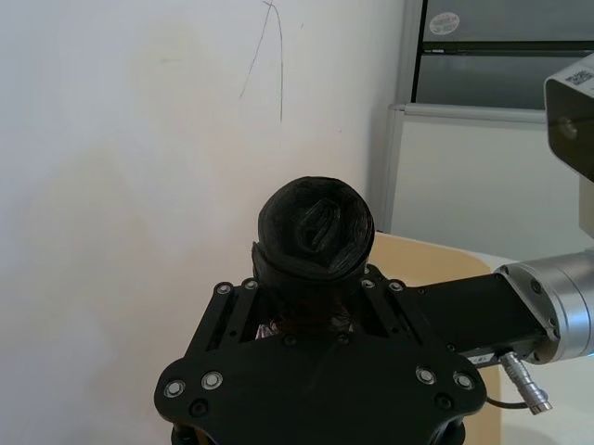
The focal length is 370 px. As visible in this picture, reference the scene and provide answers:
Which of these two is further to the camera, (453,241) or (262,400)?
(453,241)

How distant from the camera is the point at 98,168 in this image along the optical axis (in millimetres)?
208

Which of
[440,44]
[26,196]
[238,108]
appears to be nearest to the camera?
[26,196]

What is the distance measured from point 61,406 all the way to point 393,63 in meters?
1.098

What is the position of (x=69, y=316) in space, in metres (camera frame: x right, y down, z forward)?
(-0.128, 0.053, 0.204)

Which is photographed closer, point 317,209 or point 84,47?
point 317,209

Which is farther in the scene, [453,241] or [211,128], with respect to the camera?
[453,241]

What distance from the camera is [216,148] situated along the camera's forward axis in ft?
1.025

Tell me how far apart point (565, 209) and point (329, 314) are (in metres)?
0.964

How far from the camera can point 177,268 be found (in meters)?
0.291

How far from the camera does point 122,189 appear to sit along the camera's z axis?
0.227 meters

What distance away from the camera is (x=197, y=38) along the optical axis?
260 mm

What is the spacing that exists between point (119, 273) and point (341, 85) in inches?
19.27

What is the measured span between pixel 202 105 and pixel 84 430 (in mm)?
236

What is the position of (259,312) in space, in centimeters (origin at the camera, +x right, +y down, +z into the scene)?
(-1.5, 3.7, 15.3)

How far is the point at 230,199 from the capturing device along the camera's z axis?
351 millimetres

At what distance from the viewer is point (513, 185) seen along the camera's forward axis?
2.914 feet

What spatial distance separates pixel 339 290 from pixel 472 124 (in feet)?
2.907

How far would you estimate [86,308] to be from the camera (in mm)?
215

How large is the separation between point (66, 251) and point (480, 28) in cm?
137.5

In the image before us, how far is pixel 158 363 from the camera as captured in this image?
0.285 m

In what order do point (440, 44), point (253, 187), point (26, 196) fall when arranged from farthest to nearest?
point (440, 44), point (253, 187), point (26, 196)

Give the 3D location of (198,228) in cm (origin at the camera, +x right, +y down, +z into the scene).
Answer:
(-8.3, 0.4, 30.8)
